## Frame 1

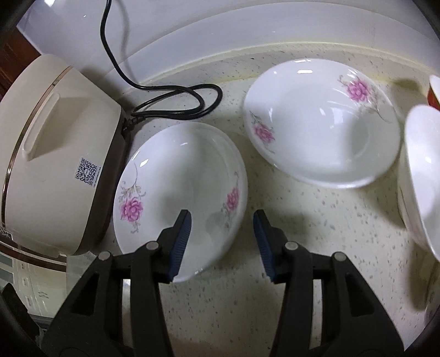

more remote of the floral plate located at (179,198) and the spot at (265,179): the floral plate located at (179,198)
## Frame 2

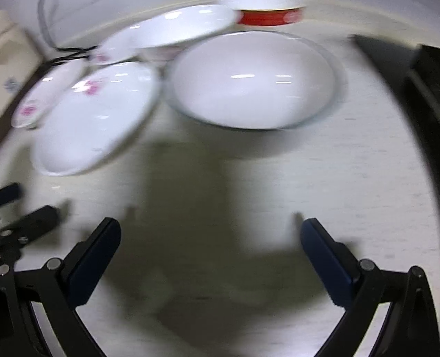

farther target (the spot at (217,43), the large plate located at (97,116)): the large plate located at (97,116)
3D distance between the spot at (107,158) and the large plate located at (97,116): 2.5 inches
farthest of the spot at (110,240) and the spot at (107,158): the spot at (107,158)
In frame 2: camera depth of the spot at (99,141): 6.5 inches
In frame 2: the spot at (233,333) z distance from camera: 3.5 inches
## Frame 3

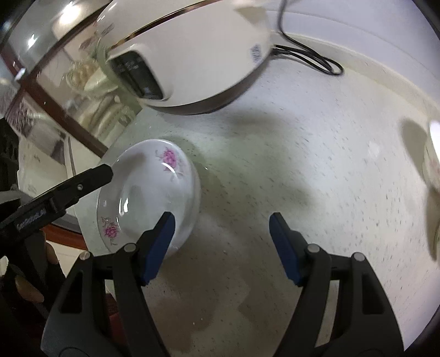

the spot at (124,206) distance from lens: 8.0 inches
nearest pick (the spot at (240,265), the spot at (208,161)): the spot at (240,265)
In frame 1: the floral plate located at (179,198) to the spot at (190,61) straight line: 6.6 inches
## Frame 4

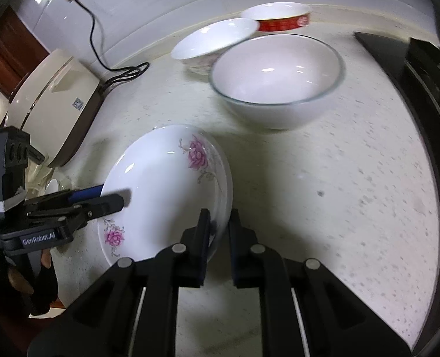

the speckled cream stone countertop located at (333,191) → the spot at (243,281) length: 3.5 inches
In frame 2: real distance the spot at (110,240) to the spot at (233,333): 3.1 inches
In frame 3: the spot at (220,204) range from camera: 7.0 inches
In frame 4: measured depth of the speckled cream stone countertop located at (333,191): 4.3 inches
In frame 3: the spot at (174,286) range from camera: 5.9 inches
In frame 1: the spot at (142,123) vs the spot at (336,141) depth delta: 4.6 inches
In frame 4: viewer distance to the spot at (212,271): 4.7 inches
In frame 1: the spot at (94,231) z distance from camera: 6.5 inches
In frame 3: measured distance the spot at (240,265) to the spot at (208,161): 4.9 inches
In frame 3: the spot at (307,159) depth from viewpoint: 6.7 inches
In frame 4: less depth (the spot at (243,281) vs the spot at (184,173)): the spot at (243,281)
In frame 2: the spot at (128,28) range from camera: 9.8 inches
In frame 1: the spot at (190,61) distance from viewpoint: 7.1 inches
